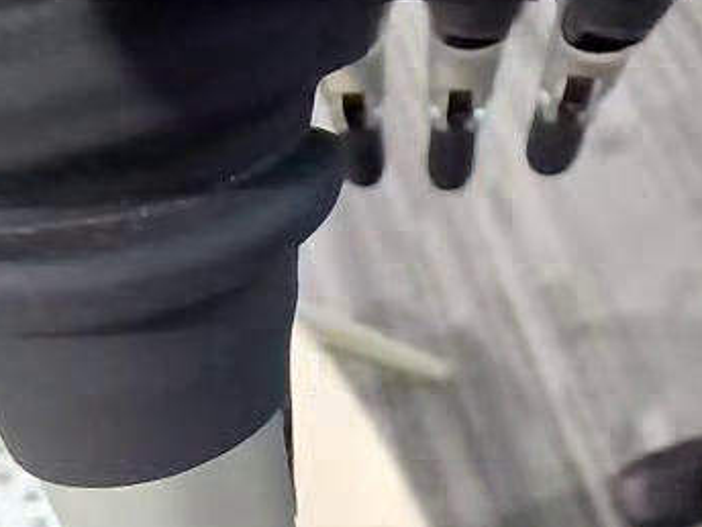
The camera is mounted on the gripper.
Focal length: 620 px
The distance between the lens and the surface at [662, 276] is 0.574 metres.
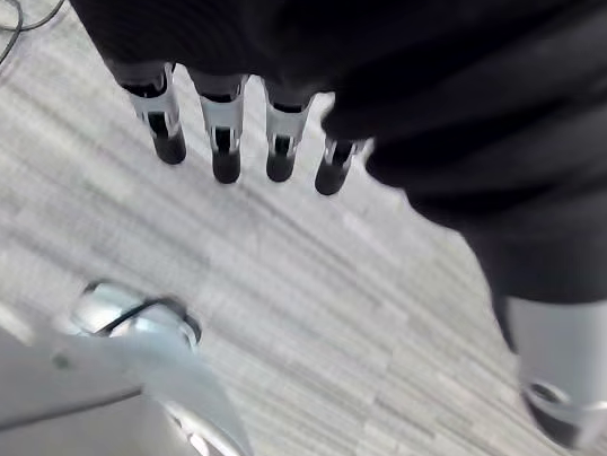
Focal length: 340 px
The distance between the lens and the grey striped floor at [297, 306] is 0.650 metres.
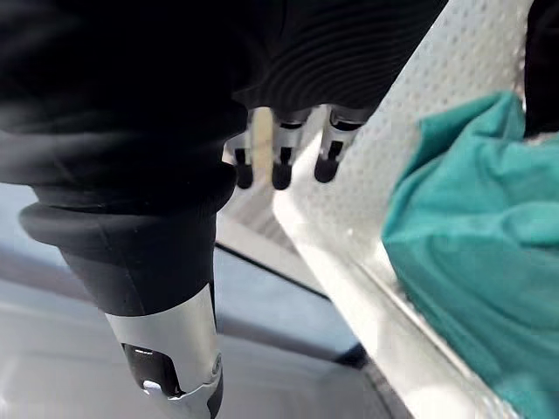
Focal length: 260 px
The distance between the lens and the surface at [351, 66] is 0.061 metres.
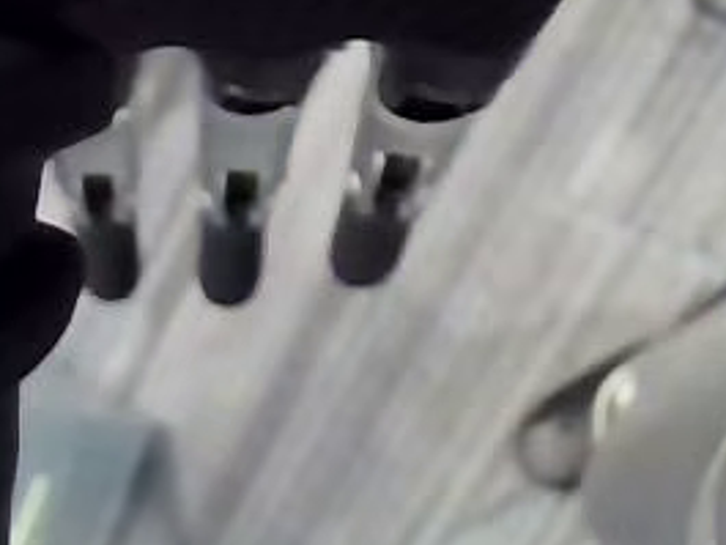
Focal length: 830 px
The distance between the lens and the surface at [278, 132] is 0.141 metres.
